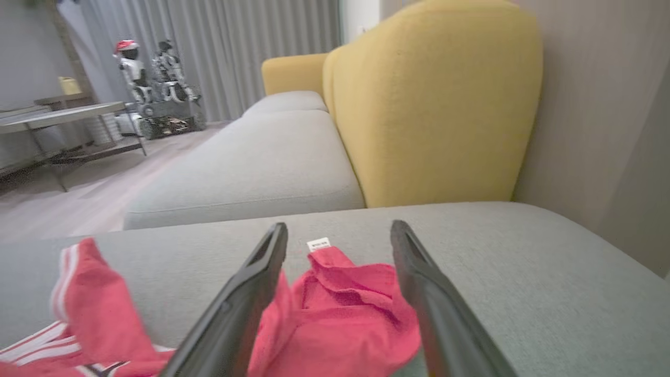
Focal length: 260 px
Depth check: is the spot at pixel 332,325 in front of the spot at pixel 527,233 from the camera's point of view?
yep
Give me the range from the camera to the spot at pixel 596,64. No need to be exact.
~37 centimeters
nearer the camera? the spot at pixel 272,112 or the spot at pixel 467,256
the spot at pixel 467,256
Range to the spot at pixel 427,280? No need to be exact.
~8 centimeters
What distance is the spot at pixel 164,232 from the camera at? No need to be exact.
~40 centimeters
how far is the spot at pixel 332,325 from the spot at pixel 527,233 in real life
No need to be exact.
~30 centimeters
